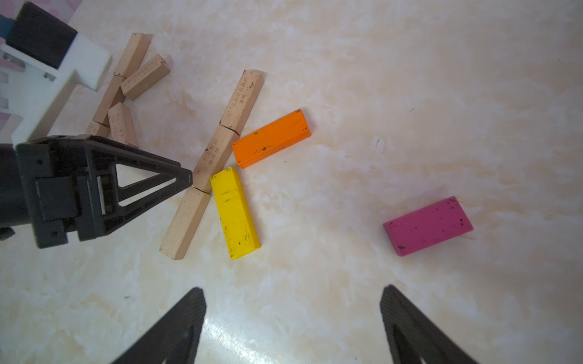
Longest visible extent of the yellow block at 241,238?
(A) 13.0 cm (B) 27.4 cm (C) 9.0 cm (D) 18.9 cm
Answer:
C
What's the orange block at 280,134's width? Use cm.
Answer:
3.2 cm
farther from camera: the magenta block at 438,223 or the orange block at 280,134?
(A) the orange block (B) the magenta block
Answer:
A
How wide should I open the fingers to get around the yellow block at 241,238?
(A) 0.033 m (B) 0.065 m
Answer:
A
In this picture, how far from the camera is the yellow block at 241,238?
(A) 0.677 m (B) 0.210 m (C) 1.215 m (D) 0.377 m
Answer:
B
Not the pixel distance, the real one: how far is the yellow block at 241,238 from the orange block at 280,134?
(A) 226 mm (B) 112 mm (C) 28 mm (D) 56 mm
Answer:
B
